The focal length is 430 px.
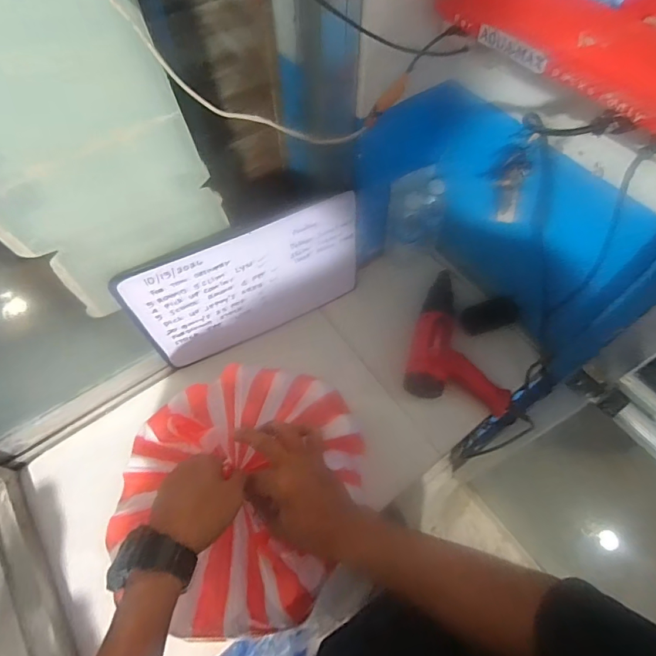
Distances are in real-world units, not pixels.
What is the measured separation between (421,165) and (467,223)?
0.483 ft

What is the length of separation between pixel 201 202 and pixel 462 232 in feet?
1.690

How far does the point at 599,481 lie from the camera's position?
4.698ft

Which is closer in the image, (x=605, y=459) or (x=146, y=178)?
(x=146, y=178)

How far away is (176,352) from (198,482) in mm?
382

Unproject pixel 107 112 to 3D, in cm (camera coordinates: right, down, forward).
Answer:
(-22.3, -22.1, 41.8)

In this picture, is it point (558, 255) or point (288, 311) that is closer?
point (558, 255)

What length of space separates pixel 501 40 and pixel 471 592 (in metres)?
0.543

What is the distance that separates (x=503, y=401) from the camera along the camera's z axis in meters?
0.779

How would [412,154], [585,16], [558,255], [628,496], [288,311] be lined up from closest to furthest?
1. [585,16]
2. [558,255]
3. [412,154]
4. [288,311]
5. [628,496]

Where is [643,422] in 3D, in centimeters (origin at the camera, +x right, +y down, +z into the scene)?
(44.5, 12.8, 61.1)

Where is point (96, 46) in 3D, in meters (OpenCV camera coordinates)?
(-0.209, -0.257, 0.365)

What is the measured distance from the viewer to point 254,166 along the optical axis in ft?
2.941

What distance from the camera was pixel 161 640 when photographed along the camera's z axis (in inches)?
15.04

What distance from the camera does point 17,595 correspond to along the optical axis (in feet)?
2.169

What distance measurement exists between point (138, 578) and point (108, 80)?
1.454ft

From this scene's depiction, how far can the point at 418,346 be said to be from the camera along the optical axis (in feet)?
2.516

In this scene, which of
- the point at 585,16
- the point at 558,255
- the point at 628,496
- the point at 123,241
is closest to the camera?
the point at 585,16

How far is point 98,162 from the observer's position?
0.458 m

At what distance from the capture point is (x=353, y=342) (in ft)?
2.843

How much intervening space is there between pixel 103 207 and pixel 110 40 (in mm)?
194

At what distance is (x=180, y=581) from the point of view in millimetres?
402
